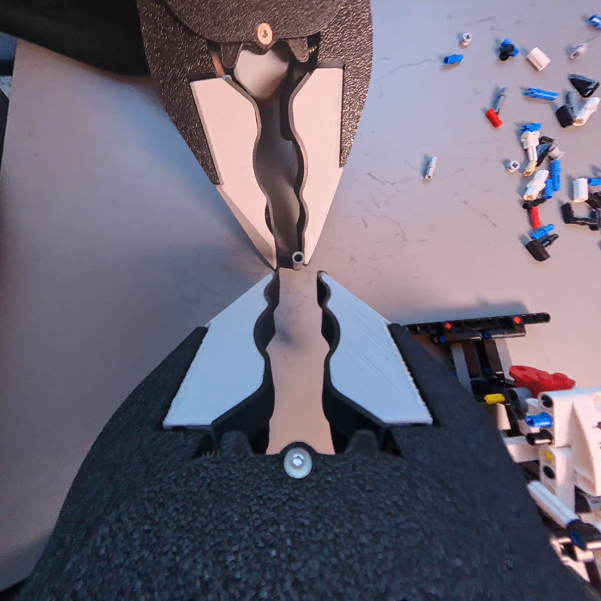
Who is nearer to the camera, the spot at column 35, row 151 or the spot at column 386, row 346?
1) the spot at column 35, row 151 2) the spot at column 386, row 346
2
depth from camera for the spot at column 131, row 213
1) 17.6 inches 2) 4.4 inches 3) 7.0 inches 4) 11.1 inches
3
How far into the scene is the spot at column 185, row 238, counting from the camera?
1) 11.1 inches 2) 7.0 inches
2
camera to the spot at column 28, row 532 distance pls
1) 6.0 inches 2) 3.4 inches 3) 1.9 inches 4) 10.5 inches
1
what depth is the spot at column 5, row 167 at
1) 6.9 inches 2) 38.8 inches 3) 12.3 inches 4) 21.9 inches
1
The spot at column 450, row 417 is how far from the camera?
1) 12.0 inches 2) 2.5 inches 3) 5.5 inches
2
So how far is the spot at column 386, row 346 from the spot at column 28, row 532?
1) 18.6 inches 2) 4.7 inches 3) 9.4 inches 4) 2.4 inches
3
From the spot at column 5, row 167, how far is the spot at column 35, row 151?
0.9 inches
